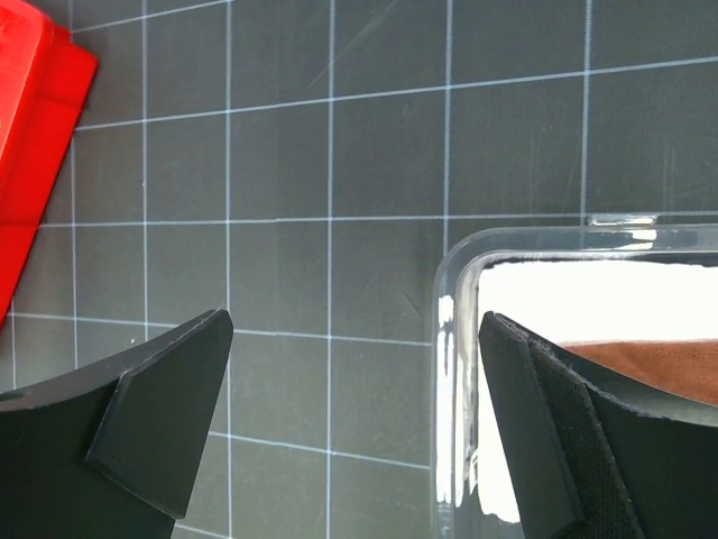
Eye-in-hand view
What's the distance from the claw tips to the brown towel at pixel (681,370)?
Roughly 25.9 cm.
